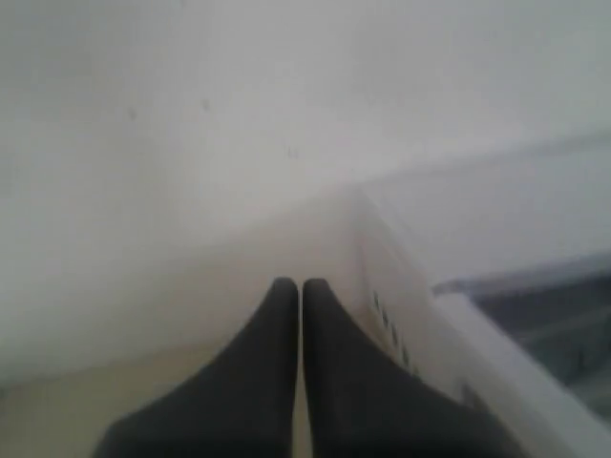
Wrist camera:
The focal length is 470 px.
Operator: Report the depth difference of pixel x=100, y=367 with respect to pixel x=263, y=24. Measure in cm. Answer in JSON.
Robot: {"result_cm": 16.2}
Operator: camera to pixel x=75, y=358 distance pls
Measure in cm. Answer in JSON.
Robot: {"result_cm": 71.1}
Operator: Guess how far pixel x=284, y=213 is from the lens. Measure in cm. Answer in JSON.
Robot: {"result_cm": 65.5}
